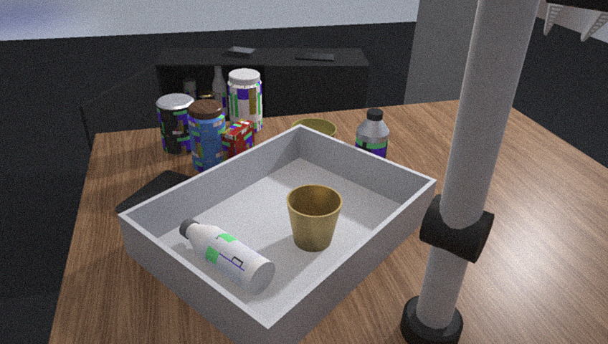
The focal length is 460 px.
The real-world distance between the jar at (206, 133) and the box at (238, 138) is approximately 6.1 cm.
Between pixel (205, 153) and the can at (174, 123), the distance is 10.3 cm.
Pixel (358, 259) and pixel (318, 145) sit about 32.8 cm from each other.
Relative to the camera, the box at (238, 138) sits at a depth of 86.0 cm.
